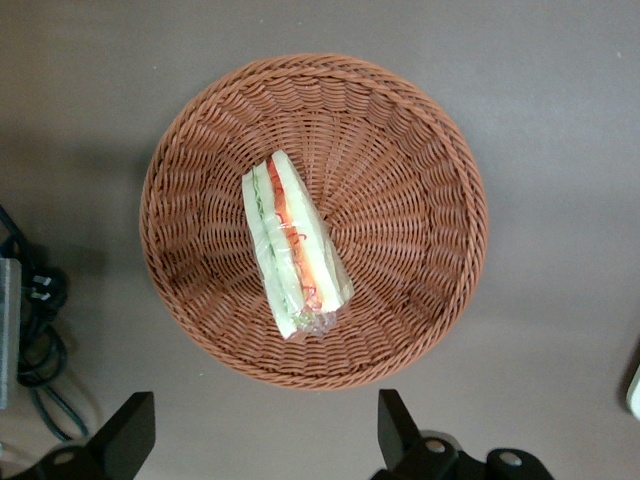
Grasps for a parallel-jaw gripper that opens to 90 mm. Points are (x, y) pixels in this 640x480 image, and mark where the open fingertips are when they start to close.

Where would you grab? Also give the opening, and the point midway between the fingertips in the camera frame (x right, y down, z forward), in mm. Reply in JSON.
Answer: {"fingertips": [[249, 286], [340, 245]], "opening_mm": 76, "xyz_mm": [-21, 16, 287]}

